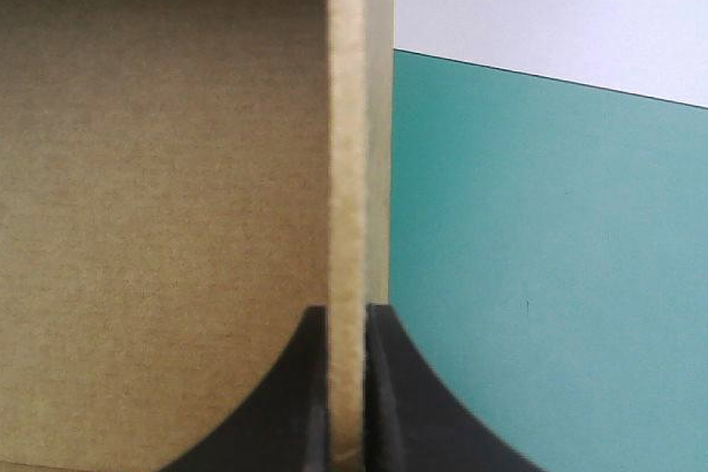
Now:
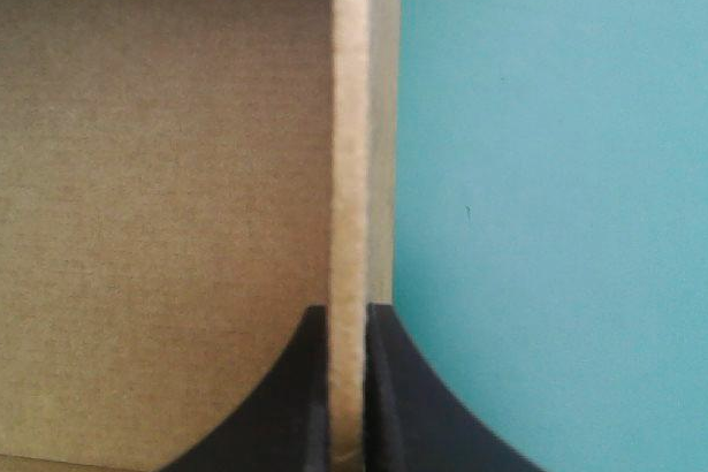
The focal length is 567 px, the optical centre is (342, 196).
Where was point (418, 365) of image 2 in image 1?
on the gripper
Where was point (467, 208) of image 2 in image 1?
[523, 301]
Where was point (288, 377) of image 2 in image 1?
on the gripper
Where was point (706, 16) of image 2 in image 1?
out of view
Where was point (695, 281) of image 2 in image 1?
out of view
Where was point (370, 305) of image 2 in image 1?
on the gripper
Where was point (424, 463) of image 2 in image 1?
on the gripper
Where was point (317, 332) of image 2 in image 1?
on the gripper
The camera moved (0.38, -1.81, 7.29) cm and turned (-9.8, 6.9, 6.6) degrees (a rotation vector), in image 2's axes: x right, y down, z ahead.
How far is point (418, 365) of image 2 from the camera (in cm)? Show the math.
In image 1: it moves with the camera, so can't triangulate
Depth by eye ≈ 9.3 cm
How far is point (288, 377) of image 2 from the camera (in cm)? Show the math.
In image 1: it moves with the camera, so can't triangulate
Depth by eye ≈ 8.9 cm
